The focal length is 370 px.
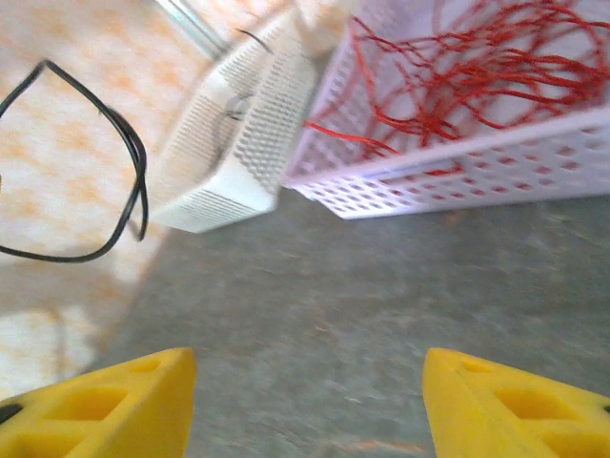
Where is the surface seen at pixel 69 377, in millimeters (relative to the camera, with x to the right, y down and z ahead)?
(-436, 275, 670)

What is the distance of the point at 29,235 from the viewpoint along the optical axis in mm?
621

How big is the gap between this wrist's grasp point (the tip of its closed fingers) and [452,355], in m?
0.034

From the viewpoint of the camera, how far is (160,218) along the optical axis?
514 mm

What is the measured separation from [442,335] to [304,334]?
0.130m

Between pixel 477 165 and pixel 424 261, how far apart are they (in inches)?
3.59

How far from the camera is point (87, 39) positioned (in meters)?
0.661

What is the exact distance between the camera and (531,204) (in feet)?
0.855

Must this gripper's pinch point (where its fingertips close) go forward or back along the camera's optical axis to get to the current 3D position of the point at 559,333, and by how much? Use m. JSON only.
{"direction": "forward", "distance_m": 0.117}

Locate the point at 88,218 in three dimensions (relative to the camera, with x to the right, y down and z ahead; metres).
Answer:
(-0.404, -0.014, 0.677)

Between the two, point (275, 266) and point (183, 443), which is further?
point (275, 266)

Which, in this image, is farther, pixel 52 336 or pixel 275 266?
pixel 52 336

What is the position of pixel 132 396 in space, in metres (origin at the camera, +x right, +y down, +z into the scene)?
(-0.032, 0.031, 0.067)

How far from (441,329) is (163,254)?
543mm

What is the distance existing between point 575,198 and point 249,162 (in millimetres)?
319

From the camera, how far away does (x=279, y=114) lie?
1.641 feet

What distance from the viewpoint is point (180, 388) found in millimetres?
83

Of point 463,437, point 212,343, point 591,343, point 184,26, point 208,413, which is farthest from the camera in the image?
point 184,26

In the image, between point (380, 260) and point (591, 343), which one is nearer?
point (591, 343)

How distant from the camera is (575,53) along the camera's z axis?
0.971 ft

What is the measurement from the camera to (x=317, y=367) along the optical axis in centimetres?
31.0

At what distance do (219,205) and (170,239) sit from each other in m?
0.260

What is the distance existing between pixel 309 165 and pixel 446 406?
0.298 metres

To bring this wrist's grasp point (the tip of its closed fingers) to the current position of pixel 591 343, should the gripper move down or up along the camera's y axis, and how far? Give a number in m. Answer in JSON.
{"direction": "down", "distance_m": 0.028}

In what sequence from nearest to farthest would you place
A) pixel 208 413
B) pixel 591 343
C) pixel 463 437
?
1. pixel 463 437
2. pixel 591 343
3. pixel 208 413

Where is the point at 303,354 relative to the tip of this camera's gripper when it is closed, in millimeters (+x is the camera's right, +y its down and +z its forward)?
(-5, 78, 235)

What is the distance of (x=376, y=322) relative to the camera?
295 mm
